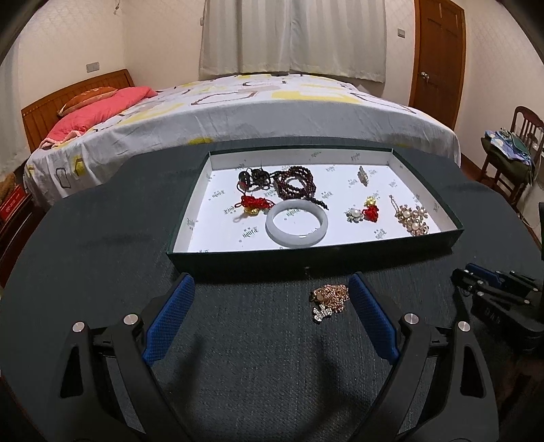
<question>In this image, which is closer: the point at column 377, row 56 or the point at column 148, row 225?</question>
<answer>the point at column 148, row 225</answer>
<question>For this photo, is the point at column 272, row 342 or the point at column 385, row 302 closer to the camera?</question>
<answer>the point at column 385, row 302</answer>
<question>Depth estimate for the point at column 169, row 72, please.</question>
<answer>around 145.2 cm</answer>
